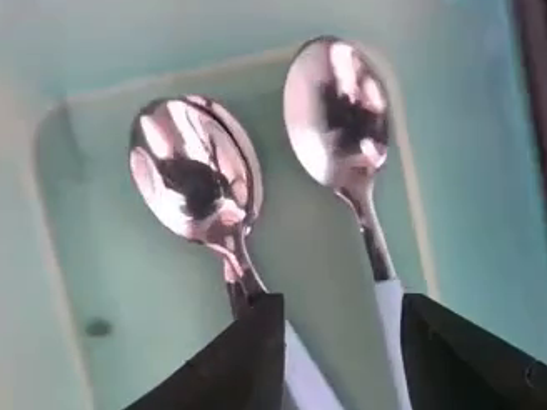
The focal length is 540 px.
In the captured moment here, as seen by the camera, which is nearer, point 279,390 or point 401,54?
point 279,390

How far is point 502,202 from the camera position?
0.163 metres

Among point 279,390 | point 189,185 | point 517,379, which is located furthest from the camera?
point 189,185

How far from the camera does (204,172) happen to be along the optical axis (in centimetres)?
14.7

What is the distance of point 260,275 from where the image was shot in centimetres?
16.4

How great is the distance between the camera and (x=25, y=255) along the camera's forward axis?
0.548 feet

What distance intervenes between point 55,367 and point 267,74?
110mm

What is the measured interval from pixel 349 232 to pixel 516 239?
2.05 inches

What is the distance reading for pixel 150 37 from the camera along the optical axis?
0.164 meters

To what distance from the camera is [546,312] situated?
16.2cm

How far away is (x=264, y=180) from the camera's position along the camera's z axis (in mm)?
163

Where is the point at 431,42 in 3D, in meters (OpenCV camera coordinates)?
(0.048, -0.049, 0.163)

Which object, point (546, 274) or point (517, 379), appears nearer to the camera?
point (517, 379)

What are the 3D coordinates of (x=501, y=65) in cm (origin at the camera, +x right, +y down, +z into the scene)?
(6.9, -4.2, 16.2)

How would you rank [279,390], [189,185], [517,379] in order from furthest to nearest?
[189,185] → [279,390] → [517,379]

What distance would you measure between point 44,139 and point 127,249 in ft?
0.133

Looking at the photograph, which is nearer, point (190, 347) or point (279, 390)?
point (279, 390)

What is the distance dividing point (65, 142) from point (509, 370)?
139mm

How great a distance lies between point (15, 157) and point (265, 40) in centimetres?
8.2

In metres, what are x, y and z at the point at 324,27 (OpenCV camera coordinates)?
(0.015, -0.053, 0.164)

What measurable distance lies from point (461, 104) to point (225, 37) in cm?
7.3

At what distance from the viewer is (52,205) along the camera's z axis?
16.6 cm

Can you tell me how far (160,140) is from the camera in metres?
0.146
